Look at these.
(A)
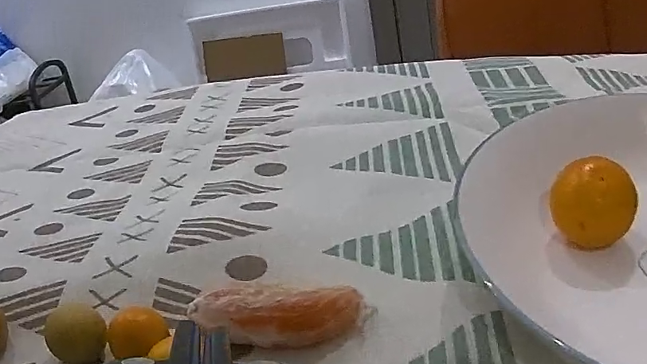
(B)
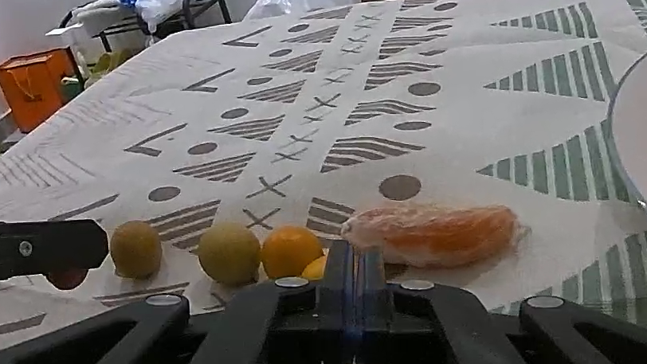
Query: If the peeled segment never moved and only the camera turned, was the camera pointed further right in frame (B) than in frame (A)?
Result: No
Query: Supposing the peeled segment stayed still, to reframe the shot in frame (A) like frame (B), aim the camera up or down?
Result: Down
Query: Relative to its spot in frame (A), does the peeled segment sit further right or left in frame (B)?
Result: Right
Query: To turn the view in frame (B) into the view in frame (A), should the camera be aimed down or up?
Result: Up
